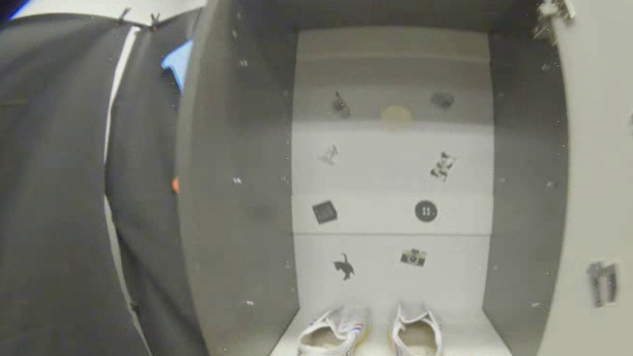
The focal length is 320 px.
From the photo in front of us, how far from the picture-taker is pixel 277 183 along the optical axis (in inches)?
19.28

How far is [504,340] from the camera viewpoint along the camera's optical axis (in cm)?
33.8

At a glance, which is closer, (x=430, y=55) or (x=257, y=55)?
(x=257, y=55)

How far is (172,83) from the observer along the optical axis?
901mm

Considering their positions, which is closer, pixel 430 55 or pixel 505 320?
pixel 505 320

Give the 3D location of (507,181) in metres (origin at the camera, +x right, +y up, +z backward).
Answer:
(0.277, 0.006, -0.413)

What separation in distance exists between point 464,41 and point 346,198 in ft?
1.357

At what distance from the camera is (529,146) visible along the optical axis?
0.334m

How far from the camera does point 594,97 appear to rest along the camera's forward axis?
17.9cm

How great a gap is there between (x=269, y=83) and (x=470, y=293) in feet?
1.719

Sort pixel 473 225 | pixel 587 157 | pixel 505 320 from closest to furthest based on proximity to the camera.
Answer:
pixel 587 157
pixel 505 320
pixel 473 225

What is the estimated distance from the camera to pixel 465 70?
1.683ft

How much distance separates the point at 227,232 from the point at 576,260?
341mm

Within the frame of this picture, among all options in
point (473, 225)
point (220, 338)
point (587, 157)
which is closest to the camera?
point (587, 157)

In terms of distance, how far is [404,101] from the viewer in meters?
0.533

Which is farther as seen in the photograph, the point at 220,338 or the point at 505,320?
the point at 505,320

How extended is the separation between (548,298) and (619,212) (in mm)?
151

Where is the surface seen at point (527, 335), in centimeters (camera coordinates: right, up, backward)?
(24.4, -20.1, -26.9)

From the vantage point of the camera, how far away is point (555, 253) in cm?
24.1

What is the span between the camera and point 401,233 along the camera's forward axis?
1.695 feet

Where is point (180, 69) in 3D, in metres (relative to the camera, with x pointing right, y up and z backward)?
(-0.439, 0.416, -0.901)

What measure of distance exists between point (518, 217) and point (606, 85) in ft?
0.841

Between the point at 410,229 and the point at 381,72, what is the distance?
0.326 metres
